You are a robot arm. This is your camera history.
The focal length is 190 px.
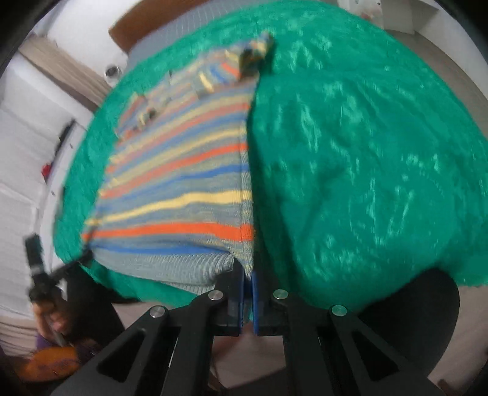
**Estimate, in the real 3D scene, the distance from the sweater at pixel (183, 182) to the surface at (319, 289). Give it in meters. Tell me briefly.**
Roughly 0.182 metres.

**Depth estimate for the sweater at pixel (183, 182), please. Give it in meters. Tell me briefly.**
Depth: 0.205 metres.

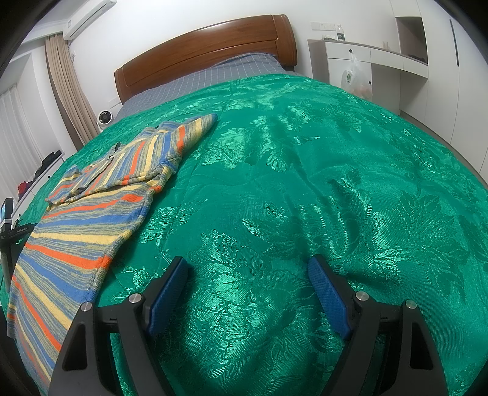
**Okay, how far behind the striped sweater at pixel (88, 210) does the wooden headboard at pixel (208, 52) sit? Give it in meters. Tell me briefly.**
by 1.069 metres

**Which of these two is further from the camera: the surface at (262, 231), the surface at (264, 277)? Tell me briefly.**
Farther: the surface at (262, 231)

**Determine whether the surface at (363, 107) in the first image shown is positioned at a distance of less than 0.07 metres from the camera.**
No

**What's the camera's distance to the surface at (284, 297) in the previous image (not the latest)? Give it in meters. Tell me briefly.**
Roughly 0.078 metres from the viewpoint.

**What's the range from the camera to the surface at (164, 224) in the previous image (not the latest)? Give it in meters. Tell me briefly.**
0.196 metres.

